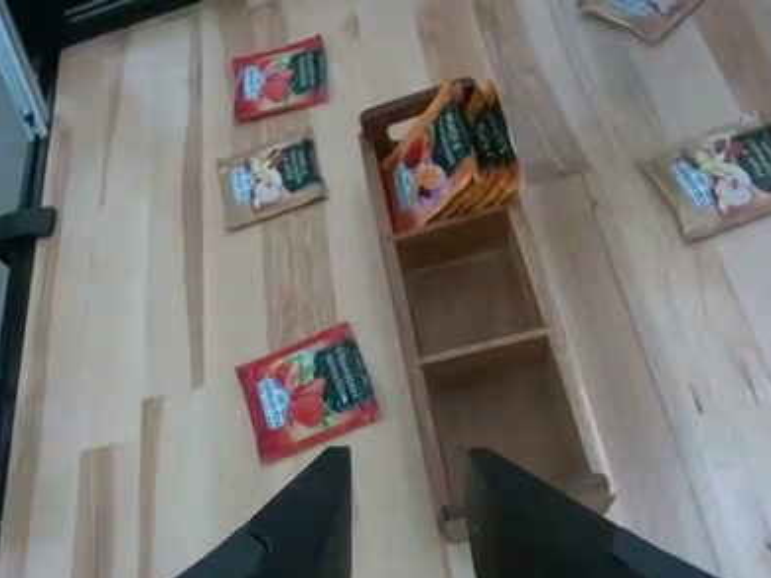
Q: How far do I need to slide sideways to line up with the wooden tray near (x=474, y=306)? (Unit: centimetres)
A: 6.3 to the right
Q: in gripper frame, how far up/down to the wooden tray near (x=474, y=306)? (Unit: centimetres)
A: 4.6 down
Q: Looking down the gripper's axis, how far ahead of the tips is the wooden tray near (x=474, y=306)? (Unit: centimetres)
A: 26.3
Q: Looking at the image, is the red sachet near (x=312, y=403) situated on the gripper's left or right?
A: left
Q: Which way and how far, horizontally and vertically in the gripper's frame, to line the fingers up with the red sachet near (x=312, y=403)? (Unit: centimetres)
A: 3.1 to the left, then 10.0 down
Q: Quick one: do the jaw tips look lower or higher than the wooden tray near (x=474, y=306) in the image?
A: lower
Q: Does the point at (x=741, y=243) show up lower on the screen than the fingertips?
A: no
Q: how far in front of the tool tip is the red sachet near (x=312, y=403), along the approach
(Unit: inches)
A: 9.6
